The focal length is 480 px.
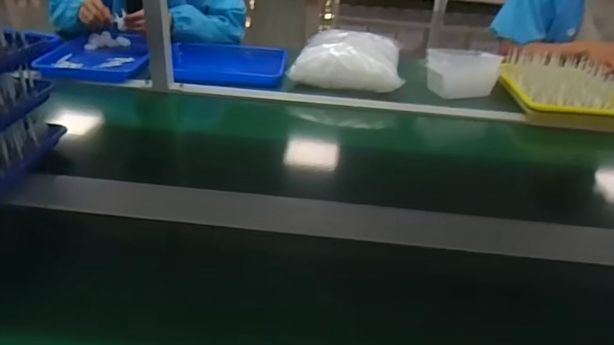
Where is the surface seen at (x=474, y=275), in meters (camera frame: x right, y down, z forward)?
(0.241, 0.148, 0.691)

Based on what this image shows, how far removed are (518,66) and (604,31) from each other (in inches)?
15.91

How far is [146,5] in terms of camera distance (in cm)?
101.9

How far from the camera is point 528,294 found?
2.056 ft

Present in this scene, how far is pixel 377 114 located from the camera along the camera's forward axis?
1.17 meters

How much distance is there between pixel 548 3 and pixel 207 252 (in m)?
1.19

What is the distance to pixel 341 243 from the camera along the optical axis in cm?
81.2

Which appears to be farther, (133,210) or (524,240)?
(133,210)

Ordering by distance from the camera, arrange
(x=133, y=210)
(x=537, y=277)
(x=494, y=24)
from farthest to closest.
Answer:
(x=494, y=24)
(x=133, y=210)
(x=537, y=277)

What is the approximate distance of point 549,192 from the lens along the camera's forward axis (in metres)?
1.75

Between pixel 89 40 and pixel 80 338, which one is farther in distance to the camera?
pixel 89 40

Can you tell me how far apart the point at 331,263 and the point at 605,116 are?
68.9cm

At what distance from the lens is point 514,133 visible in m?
1.20

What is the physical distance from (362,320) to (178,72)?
85.3cm

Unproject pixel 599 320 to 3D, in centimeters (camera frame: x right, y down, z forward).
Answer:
(33.3, 16.9, 54.6)

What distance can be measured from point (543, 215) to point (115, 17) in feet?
5.25

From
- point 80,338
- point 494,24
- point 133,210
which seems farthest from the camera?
point 494,24

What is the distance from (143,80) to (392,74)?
1.901ft

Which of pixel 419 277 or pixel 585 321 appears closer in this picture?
pixel 585 321

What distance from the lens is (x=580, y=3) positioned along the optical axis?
134.9 centimetres

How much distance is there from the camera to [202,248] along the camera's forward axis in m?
0.81

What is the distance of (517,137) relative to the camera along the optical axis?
3.924ft

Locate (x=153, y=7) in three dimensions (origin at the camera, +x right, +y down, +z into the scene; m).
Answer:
(-0.323, -0.347, 1.008)
